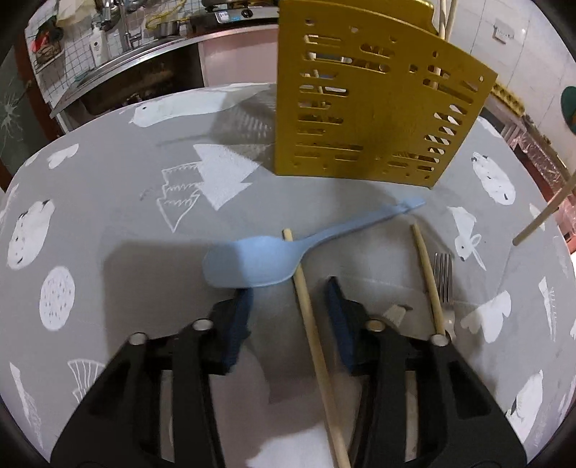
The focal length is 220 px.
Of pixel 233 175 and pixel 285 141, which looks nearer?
pixel 285 141

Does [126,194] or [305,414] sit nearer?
[305,414]

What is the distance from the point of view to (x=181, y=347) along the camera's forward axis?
64mm

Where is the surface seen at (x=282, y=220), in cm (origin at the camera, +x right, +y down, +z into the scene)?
(-0.3, -0.6, 14.8)

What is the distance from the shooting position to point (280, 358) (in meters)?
0.105

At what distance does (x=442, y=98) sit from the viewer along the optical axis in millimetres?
101

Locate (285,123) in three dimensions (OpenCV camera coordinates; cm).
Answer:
(-0.2, -6.8, 13.2)

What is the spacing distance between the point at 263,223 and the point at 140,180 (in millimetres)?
119

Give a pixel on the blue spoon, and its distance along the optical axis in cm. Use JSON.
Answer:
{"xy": [259, 261], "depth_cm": 12.3}

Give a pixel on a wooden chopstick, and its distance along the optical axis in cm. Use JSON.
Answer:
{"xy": [313, 342], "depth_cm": 10.8}

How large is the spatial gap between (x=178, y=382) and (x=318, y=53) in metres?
0.153

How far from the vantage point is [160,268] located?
124 millimetres

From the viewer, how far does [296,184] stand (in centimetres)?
16.6

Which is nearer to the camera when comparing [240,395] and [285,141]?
[240,395]

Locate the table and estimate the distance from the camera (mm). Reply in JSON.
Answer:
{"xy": [108, 202], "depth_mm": 146}

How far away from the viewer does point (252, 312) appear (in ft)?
0.385

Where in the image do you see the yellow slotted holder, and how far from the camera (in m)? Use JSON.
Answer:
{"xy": [371, 119], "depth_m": 0.125}

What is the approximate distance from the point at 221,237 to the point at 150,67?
3.014 ft

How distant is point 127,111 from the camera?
0.700 ft

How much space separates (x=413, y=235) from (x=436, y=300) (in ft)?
0.172

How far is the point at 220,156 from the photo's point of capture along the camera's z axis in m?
0.176
